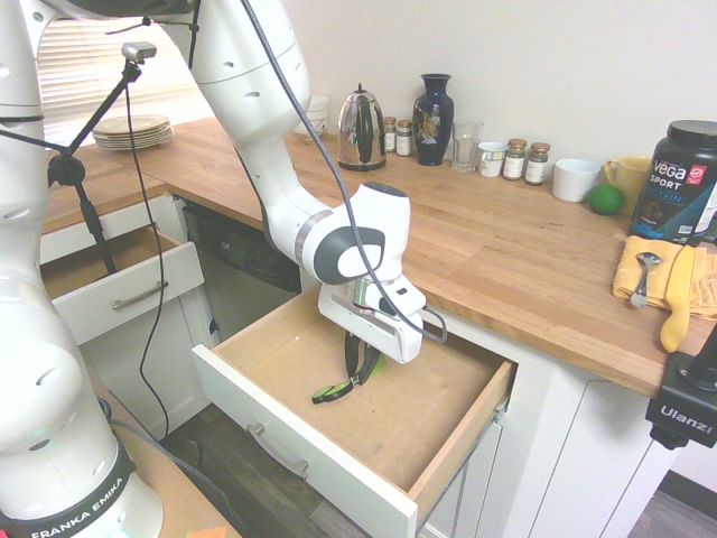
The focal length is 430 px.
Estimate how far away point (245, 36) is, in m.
0.368
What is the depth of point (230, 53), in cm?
37.2
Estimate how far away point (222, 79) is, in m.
0.391
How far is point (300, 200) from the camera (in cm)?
61.5
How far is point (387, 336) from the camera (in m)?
0.665
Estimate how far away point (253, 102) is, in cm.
40.1
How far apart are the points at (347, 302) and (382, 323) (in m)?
0.075
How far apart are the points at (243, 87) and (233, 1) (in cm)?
6.7
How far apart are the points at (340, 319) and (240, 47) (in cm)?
45.9
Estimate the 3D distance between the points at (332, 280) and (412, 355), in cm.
19.0
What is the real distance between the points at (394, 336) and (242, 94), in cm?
40.3
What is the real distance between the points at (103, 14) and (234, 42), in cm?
9.7
